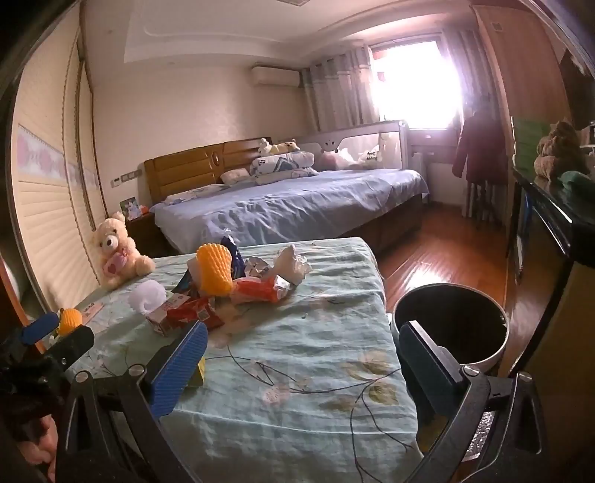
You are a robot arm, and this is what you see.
Prompt: Give me the depth of the spot at pixel (351, 295). (Unit: m) Number only.
Response: 0.35

Prompt: Who is nearer to the camera, the spot at pixel (388, 145) or the spot at pixel (170, 168)?
Response: spot at pixel (388, 145)

Prompt: Can you tell if the spot at pixel (364, 211) is closer to the camera than the spot at pixel (266, 164)?
Response: yes

Prompt: How far away does the spot at pixel (145, 244) sit from the point where this was shot? (Unit: m) Number only.
Response: 1.98

Prompt: Determine the distance from the spot at pixel (144, 163) to the spot at pixel (388, 145). (Unit: m) Number only.
Response: 2.61

Prompt: From the viewpoint of this shot, is the spot at pixel (144, 163) under 5 m away?
Response: yes

